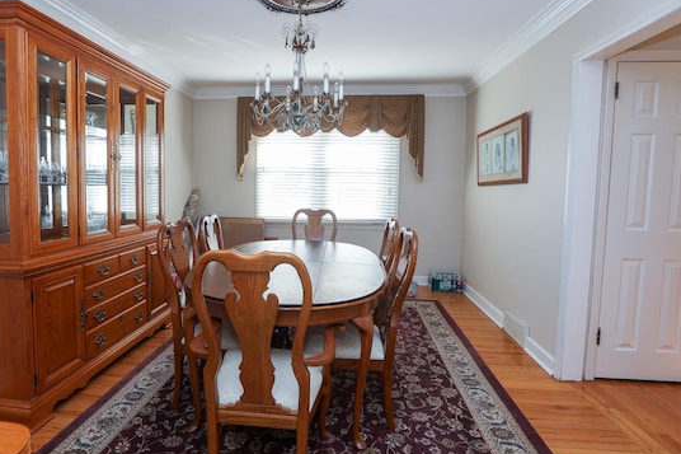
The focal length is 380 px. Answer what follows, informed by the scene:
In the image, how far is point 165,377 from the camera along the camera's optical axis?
244cm

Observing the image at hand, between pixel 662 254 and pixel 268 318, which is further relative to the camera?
pixel 662 254

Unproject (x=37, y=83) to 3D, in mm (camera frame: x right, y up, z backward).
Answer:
(-1534, 727, -1811)

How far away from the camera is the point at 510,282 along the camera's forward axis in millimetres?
3398

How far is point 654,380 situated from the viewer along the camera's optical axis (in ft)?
8.69

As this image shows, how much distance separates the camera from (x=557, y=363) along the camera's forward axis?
104 inches

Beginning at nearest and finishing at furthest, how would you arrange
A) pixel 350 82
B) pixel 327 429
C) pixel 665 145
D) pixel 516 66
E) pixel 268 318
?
pixel 268 318 → pixel 327 429 → pixel 665 145 → pixel 516 66 → pixel 350 82

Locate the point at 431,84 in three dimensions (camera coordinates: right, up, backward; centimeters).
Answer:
(106, 168, -454)

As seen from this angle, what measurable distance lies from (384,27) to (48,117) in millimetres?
2313

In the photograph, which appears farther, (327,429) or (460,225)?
(460,225)

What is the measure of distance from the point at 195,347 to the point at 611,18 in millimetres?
2694

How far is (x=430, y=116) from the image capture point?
4.65m

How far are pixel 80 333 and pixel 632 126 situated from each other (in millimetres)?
3518

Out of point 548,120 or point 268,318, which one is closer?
point 268,318

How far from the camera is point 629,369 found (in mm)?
2639

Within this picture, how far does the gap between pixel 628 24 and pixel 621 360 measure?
2010 millimetres

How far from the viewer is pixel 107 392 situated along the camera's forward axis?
2.23 m

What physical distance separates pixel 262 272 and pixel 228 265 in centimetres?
12

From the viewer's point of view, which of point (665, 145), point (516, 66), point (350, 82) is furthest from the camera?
point (350, 82)

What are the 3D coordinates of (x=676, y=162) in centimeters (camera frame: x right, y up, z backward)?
(203, 40, -245)

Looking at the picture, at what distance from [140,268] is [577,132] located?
3.08 m

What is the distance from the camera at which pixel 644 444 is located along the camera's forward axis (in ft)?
6.64

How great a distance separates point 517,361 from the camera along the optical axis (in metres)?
2.88
